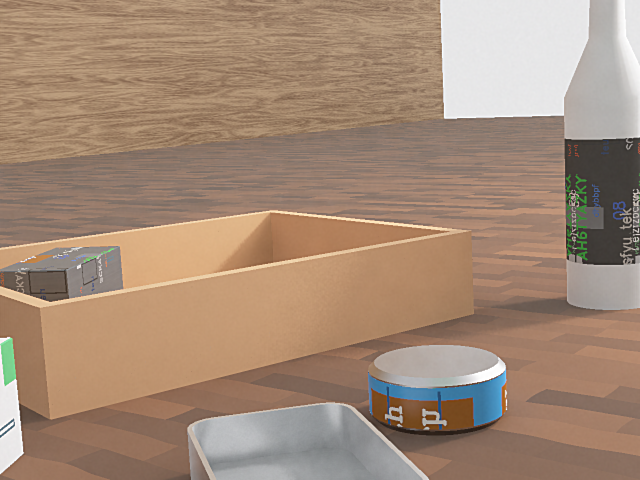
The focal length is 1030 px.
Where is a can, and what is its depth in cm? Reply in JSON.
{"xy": [437, 389], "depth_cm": 59.6}
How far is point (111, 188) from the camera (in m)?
2.408
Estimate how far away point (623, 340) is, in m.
0.798
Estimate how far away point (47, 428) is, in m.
0.656
